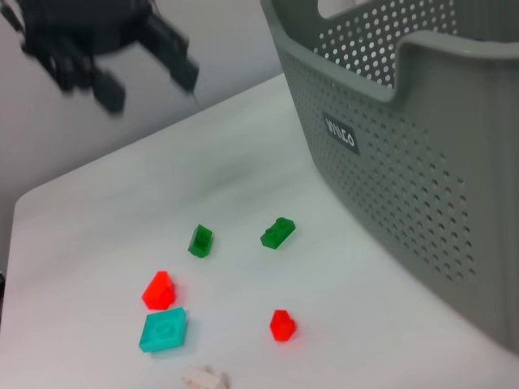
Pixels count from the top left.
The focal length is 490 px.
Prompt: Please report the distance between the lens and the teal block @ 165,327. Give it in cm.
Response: 38.6 centimeters from the camera.

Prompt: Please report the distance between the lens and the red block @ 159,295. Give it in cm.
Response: 41.7 centimeters from the camera.

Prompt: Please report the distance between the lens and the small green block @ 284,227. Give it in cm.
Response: 44.5 centimeters from the camera.

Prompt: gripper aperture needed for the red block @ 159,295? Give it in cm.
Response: roughly 2.6 centimeters

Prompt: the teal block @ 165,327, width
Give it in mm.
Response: I'd put it at 34 millimeters.

